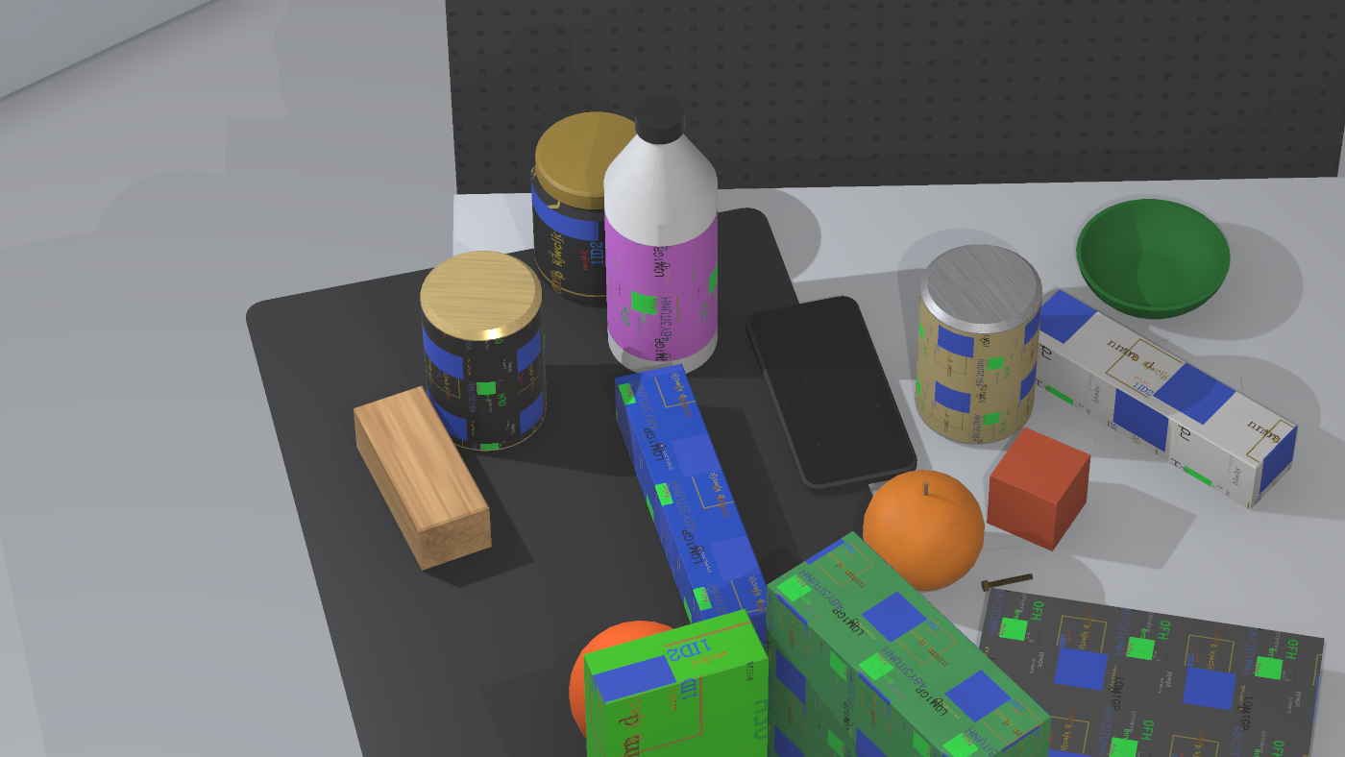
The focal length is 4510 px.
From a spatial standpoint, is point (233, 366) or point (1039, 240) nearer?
point (1039, 240)

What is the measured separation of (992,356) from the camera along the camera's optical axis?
2.73 m

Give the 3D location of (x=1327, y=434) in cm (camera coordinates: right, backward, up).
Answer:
(40.6, -280.2, -3.5)

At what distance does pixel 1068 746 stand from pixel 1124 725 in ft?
0.12

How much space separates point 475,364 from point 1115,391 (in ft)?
1.30

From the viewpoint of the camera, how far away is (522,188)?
3.26 m

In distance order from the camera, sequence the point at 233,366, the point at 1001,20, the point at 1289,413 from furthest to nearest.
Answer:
the point at 233,366, the point at 1001,20, the point at 1289,413

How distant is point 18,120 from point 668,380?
4.117ft

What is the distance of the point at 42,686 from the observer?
347.1 cm

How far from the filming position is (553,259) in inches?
112.44

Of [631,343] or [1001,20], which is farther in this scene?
[1001,20]

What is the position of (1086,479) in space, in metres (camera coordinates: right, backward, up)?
(0.252, -2.745, -0.062)

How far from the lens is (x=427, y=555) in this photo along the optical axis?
272.3cm

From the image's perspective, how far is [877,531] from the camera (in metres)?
2.69

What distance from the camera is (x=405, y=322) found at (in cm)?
286.9

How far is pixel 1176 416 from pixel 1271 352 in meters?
0.12

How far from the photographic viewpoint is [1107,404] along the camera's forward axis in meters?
2.79

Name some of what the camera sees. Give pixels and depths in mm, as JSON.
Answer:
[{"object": "block", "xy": [422, 477], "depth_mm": 2731}, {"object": "bowl", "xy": [1153, 257], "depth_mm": 2898}]
